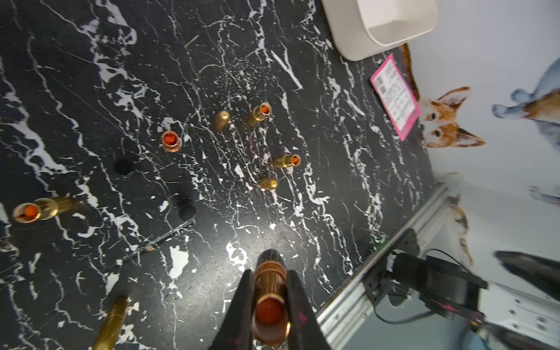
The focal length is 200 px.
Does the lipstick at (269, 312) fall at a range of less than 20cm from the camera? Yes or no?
yes

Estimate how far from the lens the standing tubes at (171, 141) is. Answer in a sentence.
The depth is 21.3cm.

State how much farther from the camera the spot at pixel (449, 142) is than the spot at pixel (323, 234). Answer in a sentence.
That's about 15.0cm.

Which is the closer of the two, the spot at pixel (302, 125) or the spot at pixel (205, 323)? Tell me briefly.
The spot at pixel (205, 323), I think.

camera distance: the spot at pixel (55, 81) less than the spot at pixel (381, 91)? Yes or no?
yes

